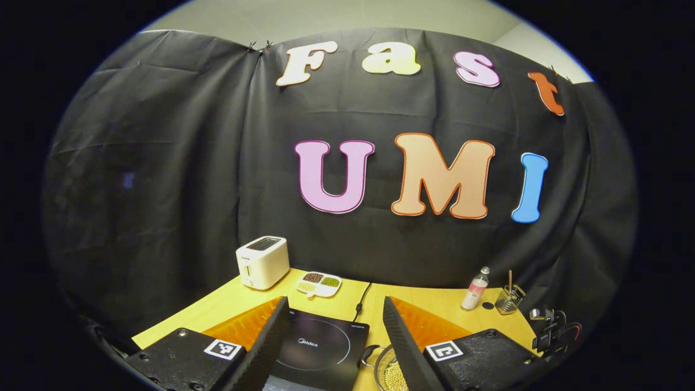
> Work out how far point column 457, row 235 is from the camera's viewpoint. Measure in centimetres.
61.1
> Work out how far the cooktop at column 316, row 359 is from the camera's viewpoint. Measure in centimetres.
27.6
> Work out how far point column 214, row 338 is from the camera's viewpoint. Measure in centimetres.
5.8
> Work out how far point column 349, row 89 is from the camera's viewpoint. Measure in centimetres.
64.4
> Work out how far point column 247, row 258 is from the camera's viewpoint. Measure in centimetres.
53.9
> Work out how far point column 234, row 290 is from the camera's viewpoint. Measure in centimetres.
54.4
